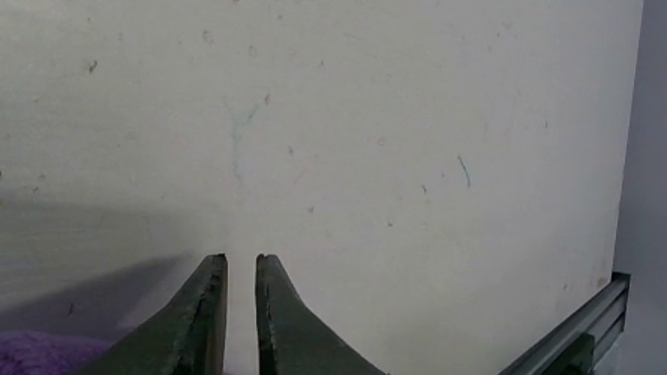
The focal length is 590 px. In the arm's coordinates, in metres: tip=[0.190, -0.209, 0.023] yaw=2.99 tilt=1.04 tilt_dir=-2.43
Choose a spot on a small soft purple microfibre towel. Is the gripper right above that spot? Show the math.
Small soft purple microfibre towel: at (33, 357)
Going straight down, the gripper lands at: (194, 251)
Error right in the picture ≈ -0.050 m
Error up in the picture ≈ -0.012 m
Picture right, in the arm's axes = (cos(yaw), sin(yaw)) = (cos(2.99), sin(2.99)) = (-0.989, 0.151)
Picture up, in the arm's axes = (-sin(yaw), cos(yaw)) = (-0.151, -0.989)
Move = error right · picture right + error up · picture up = -0.050 · (-0.989, 0.151) + (-0.012) · (-0.151, -0.989) = (0.051, 0.004) m
New position = tip + move = (0.190, -0.209) + (0.051, 0.004) = (0.241, -0.205) m
Distance to move = √(0.051² + 0.004²) = 0.051 m
Lined up (within 0.02 m)? 0.051 ≥ 0.02, so no
